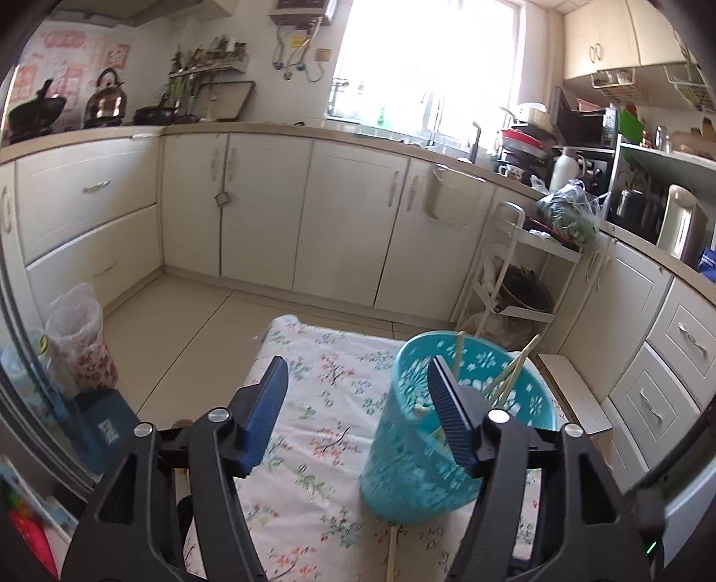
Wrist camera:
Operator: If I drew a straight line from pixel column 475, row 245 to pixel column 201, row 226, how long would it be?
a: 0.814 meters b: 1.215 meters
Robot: b
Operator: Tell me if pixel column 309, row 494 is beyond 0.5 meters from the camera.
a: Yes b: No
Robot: b
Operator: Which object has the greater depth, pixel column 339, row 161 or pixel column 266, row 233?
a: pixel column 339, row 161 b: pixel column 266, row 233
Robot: b
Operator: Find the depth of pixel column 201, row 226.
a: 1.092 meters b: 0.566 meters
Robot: a
